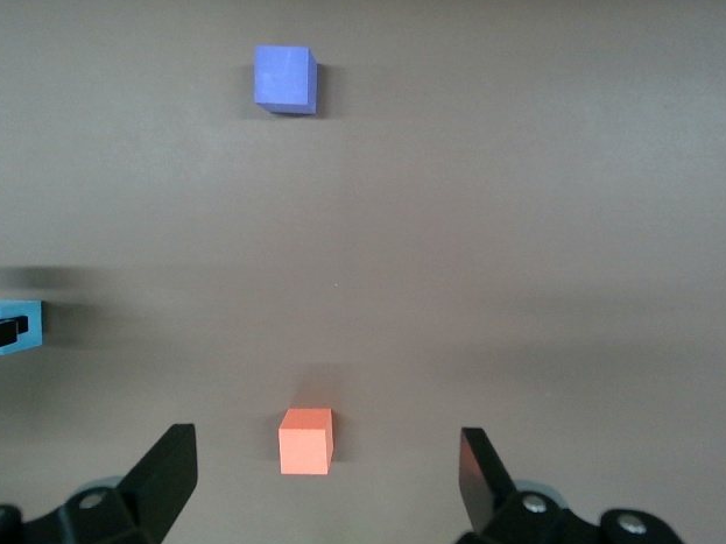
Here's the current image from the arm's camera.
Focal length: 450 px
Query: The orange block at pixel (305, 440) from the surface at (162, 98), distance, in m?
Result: 0.470 m
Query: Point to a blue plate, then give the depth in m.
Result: No blue plate in view, so I can't say.
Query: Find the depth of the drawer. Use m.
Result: No drawer in view, so I can't say.
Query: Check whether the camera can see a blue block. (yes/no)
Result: yes
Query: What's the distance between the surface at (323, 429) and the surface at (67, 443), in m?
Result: 0.396 m
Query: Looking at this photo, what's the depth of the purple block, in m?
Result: 0.495 m
